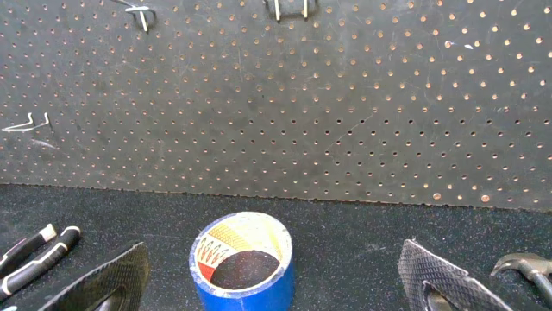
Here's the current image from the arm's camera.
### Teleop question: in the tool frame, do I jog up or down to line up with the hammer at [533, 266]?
Down.

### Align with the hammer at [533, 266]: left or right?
Right.

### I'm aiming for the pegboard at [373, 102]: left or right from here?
Right.

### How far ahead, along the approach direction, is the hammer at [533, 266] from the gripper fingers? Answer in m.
Approx. 0.099 metres.

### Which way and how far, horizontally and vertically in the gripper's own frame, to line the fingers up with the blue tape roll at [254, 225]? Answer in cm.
Left: 2.2 centimetres / down: 11.1 centimetres.

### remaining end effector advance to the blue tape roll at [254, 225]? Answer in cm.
Approx. 13.3 centimetres.

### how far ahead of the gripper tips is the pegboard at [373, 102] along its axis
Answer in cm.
Approx. 23.2 centimetres.

